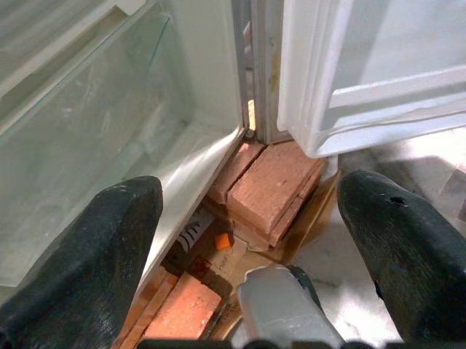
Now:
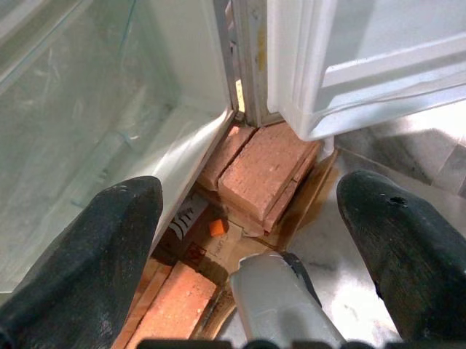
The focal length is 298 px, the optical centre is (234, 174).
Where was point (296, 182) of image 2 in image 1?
[301, 198]
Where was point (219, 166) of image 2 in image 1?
[229, 180]
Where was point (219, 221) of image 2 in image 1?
[225, 235]
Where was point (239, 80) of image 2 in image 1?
[251, 100]
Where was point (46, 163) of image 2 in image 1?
[74, 167]
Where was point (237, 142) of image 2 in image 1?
[247, 158]
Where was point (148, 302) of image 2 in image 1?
[153, 311]
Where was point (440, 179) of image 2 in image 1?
[440, 202]
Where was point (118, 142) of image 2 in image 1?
[138, 152]
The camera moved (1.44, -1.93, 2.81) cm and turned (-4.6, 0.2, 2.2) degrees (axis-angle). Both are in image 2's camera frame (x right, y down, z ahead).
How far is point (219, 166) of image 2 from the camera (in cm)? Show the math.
Same point in image 1: (229, 180)
Lens distortion: small
With the camera's turn undone = (229, 180) rotated by (4.6, -0.2, -2.2) degrees = (228, 156)
Disparity in y = 156 - 166 = -10 px
Pixels from centre = 156 - 174 = -18 px
Depth = (focal length * move down - pixels from centre * move ahead) / disparity = (298 * (-1.93) - (-18) * 2.81) / (-10) = (-575.14 - (-50.58)) / (-10) = -524.56 / (-10) = 52.5 cm
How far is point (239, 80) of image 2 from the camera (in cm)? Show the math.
Same point in image 1: (251, 100)
Lens distortion: small
With the camera's turn undone = (251, 100) rotated by (4.6, -0.2, -2.2) degrees = (247, 73)
Disparity in x = 247 - 239 = 8 px, too small to triangulate
Estimated depth: about 43.3 cm
